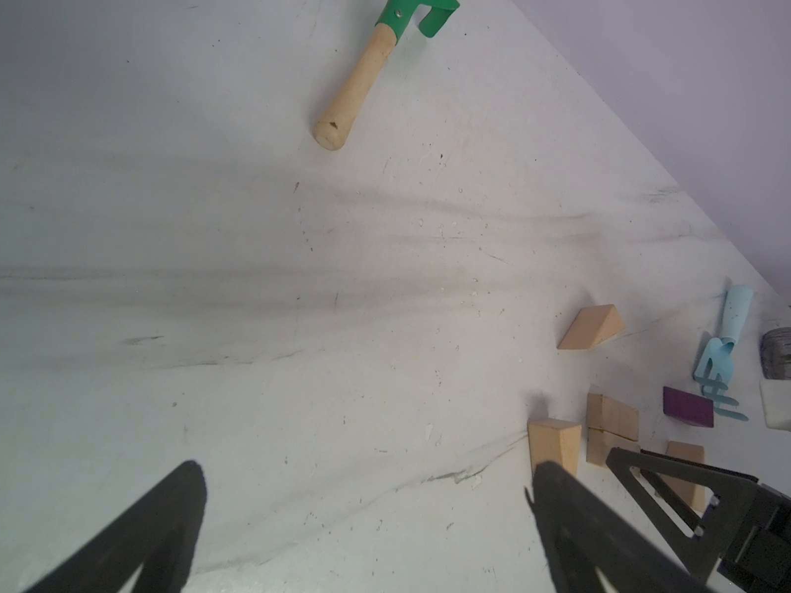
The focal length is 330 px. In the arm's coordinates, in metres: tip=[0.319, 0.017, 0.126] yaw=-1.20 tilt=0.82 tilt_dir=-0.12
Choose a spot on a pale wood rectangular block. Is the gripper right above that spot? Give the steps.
Pale wood rectangular block: pixel (612, 416)
Spot straight below the gripper: (286, 428)
Offset right in the image ≈ 0.295 m
Offset up in the image ≈ -0.008 m (measured parallel to the ground, though from here the point appears above the landing spot)
Image right, in the arm's axes = (cos(yaw), sin(yaw)) = (cos(-1.20), sin(-1.20)) = (0.362, -0.932)
Image up, in the arm's axes = (-sin(yaw), cos(yaw)) = (0.932, 0.362)
Move = offset right × image right + offset up × image up = 0.295 × (0.362, -0.932) + (-0.008) × (0.932, 0.362) = (0.099, -0.278) m
New position = tip + move = (0.319, 0.017) + (0.099, -0.278) = (0.418, -0.261) m
Length of the move = √(0.099² + (-0.278)²) = 0.295 m
Lined up (within 0.02 m)? 0.295 ≥ 0.02, so no
